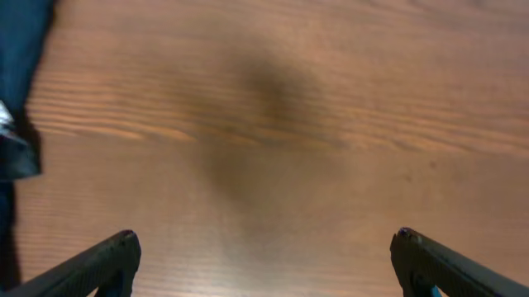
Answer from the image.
Measured sideways from the fingers, the position of the cloth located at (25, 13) is 297 mm to the left.
The cloth sits 328 mm from the camera.
Judging by the wrist camera, the tool tip reaches alignment with the cloth by moving up.
